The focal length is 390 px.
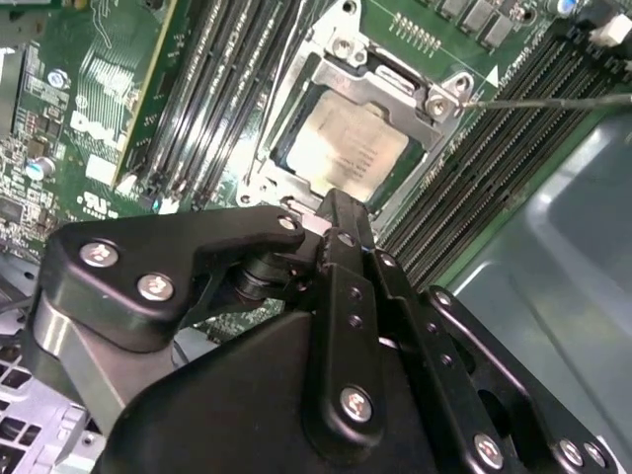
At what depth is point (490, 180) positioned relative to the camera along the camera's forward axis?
0.602 feet

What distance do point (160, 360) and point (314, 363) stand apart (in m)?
0.029

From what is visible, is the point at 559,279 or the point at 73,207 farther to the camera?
the point at 73,207

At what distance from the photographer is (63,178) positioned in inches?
7.49

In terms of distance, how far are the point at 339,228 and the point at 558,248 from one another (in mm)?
103

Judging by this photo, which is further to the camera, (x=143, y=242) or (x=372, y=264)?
(x=372, y=264)

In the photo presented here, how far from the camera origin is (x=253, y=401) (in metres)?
0.065

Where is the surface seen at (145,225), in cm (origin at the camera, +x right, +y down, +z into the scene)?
(-3.7, -0.2, 8.6)

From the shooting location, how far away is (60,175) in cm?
19.0

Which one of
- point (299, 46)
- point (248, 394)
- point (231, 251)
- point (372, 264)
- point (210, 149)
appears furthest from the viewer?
point (210, 149)

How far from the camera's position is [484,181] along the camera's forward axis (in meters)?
0.186

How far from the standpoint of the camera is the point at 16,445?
204 mm

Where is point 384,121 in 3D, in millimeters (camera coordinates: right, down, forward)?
(30, -48, 167)

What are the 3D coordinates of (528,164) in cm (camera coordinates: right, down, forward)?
(10.0, -3.2, 18.1)

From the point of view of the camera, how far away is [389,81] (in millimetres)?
154

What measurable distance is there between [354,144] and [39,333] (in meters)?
0.134

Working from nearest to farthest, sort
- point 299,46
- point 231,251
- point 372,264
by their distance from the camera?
point 231,251 → point 372,264 → point 299,46

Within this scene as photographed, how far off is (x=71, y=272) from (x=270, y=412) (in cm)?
4.1

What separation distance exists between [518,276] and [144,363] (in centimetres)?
16.5

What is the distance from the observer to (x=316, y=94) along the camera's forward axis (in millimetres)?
163

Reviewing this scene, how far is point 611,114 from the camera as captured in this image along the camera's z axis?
16.9cm

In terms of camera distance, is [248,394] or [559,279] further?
[559,279]

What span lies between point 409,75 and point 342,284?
0.105 meters
